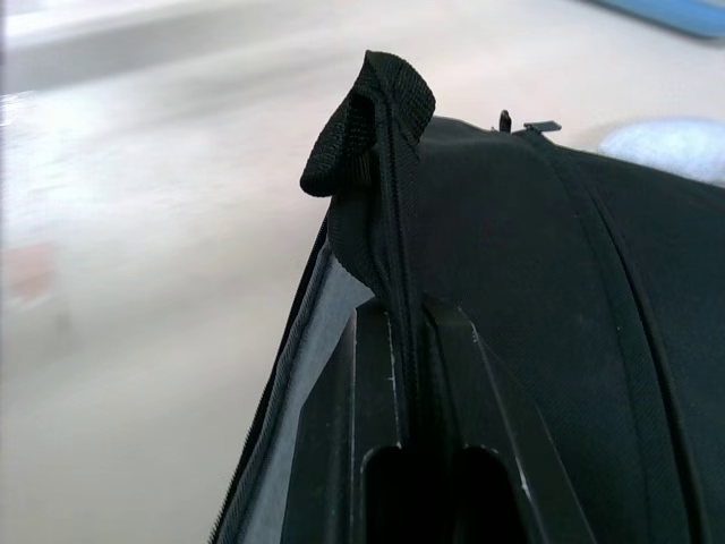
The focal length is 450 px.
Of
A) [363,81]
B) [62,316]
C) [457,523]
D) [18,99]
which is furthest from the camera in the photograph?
[18,99]

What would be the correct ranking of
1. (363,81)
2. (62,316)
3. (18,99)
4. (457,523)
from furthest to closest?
(18,99) > (62,316) > (363,81) > (457,523)

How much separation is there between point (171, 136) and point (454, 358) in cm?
28.3

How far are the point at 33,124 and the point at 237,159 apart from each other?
0.139 metres

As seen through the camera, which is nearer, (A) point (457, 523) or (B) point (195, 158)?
(A) point (457, 523)

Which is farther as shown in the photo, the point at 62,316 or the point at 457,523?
the point at 62,316

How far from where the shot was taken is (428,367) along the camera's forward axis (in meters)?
0.068

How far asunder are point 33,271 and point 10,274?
11 mm

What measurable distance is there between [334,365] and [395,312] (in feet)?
0.045

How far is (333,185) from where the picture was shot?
0.342 feet

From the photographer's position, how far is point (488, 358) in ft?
0.224

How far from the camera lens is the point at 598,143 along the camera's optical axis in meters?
0.300

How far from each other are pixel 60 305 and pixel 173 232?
2.58 inches

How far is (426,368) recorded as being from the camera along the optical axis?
69 mm

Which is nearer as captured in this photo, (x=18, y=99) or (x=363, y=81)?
(x=363, y=81)

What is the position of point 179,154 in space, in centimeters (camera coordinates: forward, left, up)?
(28.2, 11.7, 7.4)

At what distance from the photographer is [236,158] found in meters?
0.283

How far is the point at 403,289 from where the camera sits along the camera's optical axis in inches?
2.96

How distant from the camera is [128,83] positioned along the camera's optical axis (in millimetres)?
319

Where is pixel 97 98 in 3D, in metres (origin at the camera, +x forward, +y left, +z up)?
(0.308, 0.186, 0.121)

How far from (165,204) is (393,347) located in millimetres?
229

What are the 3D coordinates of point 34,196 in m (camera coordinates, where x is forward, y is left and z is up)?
(0.255, 0.192, 0.043)

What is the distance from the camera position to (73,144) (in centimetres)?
28.1
